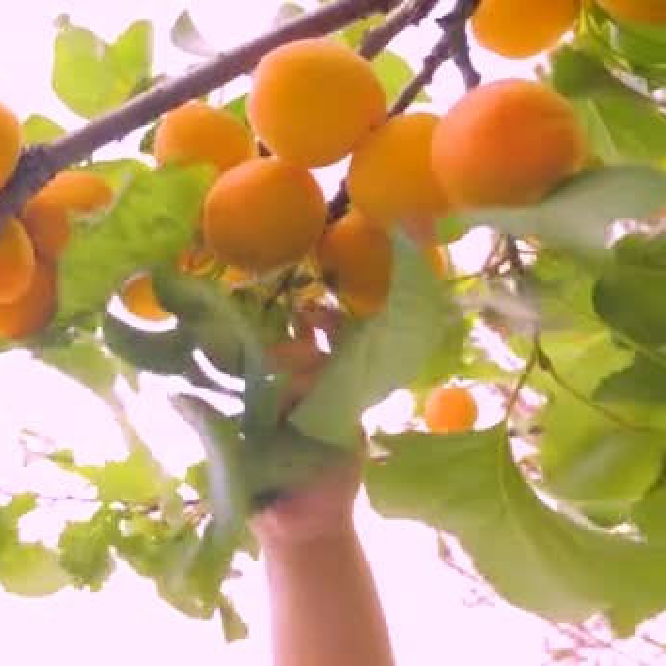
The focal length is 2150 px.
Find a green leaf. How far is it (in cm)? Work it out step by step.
Location: (380, 351)
Opposite edges: (316, 437), (435, 275)
Size in the image = √((435 - 316)² + (437 - 275)²) = 201 px
Actual size ≈ 6.1 cm
Depth = focal length × actual size / size in the image = 2150 × 6.1 / 201 = 65.2 cm
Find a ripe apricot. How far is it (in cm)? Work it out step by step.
Location: (507, 145)
Opposite edges: (433, 168), (579, 121)
Size in the image = √((579 - 433)² + (168 - 121)²) = 153 px
Actual size ≈ 4.9 cm
Depth = focal length × actual size / size in the image = 2150 × 4.9 / 153 = 68.9 cm
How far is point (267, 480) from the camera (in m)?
0.709
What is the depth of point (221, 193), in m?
0.746
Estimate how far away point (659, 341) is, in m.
0.720
